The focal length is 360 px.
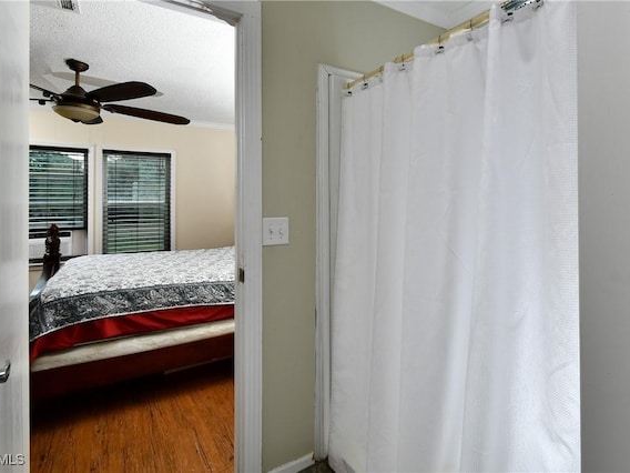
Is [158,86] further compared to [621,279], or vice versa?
[158,86]

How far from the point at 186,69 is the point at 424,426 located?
10.1 ft

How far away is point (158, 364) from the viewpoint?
2447 millimetres

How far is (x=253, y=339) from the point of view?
1.47m

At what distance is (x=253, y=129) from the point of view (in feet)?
4.70

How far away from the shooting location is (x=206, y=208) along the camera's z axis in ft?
16.8

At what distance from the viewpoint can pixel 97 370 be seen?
2227 mm

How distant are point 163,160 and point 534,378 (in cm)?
490

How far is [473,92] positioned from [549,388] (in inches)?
32.3

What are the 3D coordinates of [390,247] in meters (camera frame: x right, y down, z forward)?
(0.29, 0.04, 1.36)

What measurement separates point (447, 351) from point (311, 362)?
2.30 ft

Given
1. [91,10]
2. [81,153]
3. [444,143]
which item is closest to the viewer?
[444,143]

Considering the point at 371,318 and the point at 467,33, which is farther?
the point at 371,318

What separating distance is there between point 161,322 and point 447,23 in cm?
269

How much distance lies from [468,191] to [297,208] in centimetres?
73

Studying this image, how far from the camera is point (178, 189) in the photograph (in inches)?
193

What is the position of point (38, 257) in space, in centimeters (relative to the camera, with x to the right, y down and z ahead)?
(-322, 24, 403)

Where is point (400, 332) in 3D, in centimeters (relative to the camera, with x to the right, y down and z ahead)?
(31, 35, 131)

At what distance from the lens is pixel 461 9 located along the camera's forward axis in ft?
6.93

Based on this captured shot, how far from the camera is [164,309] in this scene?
8.24 ft

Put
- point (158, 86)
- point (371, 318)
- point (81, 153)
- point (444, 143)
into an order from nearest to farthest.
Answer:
point (444, 143) → point (371, 318) → point (158, 86) → point (81, 153)

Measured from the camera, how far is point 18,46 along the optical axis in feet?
3.39

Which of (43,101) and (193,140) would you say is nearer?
(43,101)
